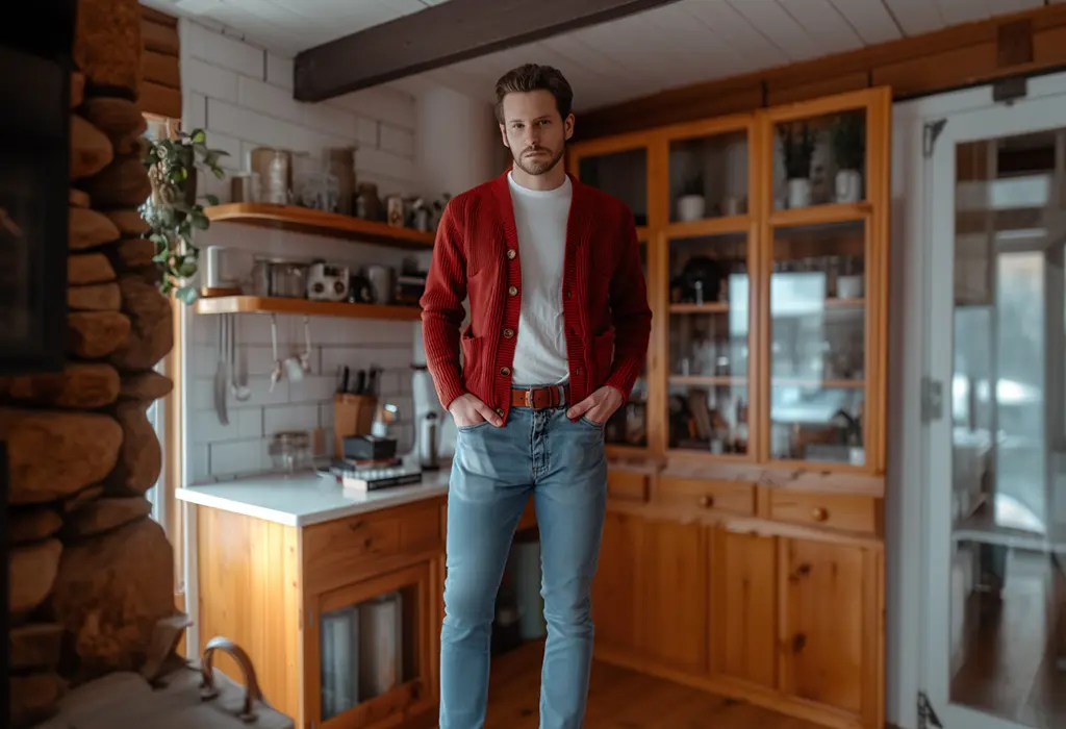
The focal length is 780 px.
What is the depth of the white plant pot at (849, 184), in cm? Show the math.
Opposite edges: (847, 168), (847, 202)
Actual size ≈ 10.6 cm
Size in pixels = 202 − 168 = 34 px
Depth = focal length × actual size ÷ size in pixels = 780 × 10.6 ÷ 34 = 243.2 cm
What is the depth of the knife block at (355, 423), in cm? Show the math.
Opposite edges: (340, 392), (340, 456)
Actual size ≈ 21.8 cm
Size in pixels = 456 − 392 = 64 px
Depth = focal length × actual size ÷ size in pixels = 780 × 21.8 ÷ 64 = 265.7 cm
